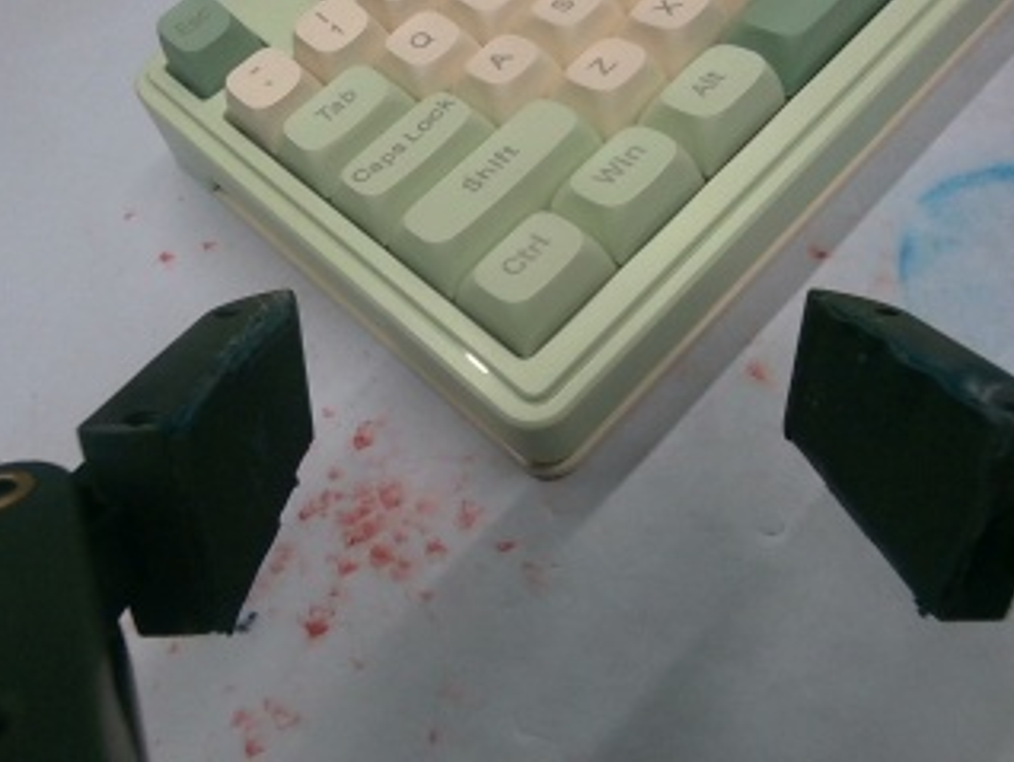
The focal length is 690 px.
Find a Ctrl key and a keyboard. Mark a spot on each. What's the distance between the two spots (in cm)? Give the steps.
Ctrl key: at (550, 266), depth ≈ 11.2 cm
Keyboard: at (534, 167), depth ≈ 12.1 cm
Offset across the image ≈ 1.9 cm
Depth offset = 12.1 - 11.2 = 0.9 cm
Distance = √(offset across the image² + depth offset²) = √(1.9² + 0.9²) = 2.1 cm
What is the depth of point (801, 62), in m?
0.126
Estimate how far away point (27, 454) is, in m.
0.156
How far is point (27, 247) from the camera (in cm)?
19.1
